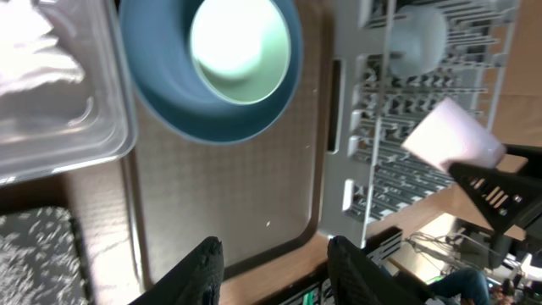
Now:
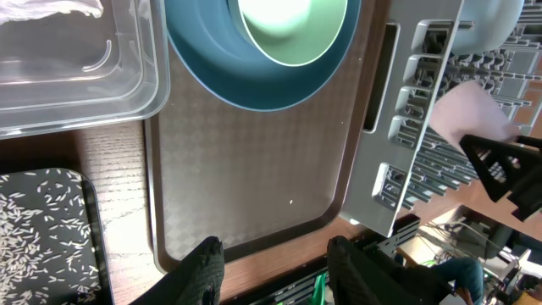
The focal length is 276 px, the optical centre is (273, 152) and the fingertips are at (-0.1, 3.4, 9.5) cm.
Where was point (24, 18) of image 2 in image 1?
[19, 89]
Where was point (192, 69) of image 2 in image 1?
[162, 115]
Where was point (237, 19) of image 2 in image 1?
[195, 71]
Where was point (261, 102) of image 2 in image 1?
[226, 136]
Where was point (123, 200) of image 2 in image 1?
[108, 234]
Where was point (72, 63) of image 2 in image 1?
[60, 119]
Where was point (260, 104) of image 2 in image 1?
[226, 138]
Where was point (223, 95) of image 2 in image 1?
[192, 133]
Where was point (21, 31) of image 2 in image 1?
[17, 99]
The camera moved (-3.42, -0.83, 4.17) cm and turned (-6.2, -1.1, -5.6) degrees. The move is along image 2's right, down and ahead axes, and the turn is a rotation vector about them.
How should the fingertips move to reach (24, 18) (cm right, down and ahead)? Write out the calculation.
In image 1: (19, 89)
Lens distortion: small
Corrected for the turn = (19, 89) rotated by (6.2, 1.1, 5.6) degrees = (29, 33)
Shift in y = 33 - 18 = 15 px
Pixels from centre = 33 - 152 = -119 px
Depth = (focal length · move down - pixels from centre · move ahead) / shift = (276 · (-0.83) - (-119) · 4.17) / 15 = (-229.08 - (-496.23)) / 15 = 267.15 / 15 = 17.8 cm
Right of the camera ≈ -16.2 cm
Down from the camera ≈ -8.8 cm
Offset = (right, down, depth) - fingertips = (-16.2, -8.8, 17.8) - (-0.1, 3.4, 9.5) = (-16.1, -12.2, 8.3) cm
Is that point where the fingertips would close? no
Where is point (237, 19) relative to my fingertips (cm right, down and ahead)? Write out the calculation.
In image 1: (195, 71)
Lens distortion: small
Corrected for the turn = (195, 71) rotated by (6.2, 1.1, 5.6) degrees = (208, 31)
Shift in x = 208 - 237 = -29 px
Pixels from centre = 208 - 273 = -65 px
Depth = (focal length · move right - pixels from centre · move ahead) / shift = (276 · (-3.42) - (-65) · 4.17) / (-29) = (-943.92 - (-271.05)) / (-29) = -672.87 / (-29) = 23.2 cm
Right of the camera = (x - centre x) · depth / focal length = (237 - 273) · 23.2 / 276 = -3.0 cm
Down from the camera = (y - centre y) · depth / focal length = (19 - 152) · 23.2 / 276 = -11.2 cm
Offset = (right, down, depth) - fingertips = (-3.0, -11.2, 23.2) - (-0.1, 3.4, 9.5) = (-2.9, -14.6, 13.7) cm
Is that point where the fingertips would close? no
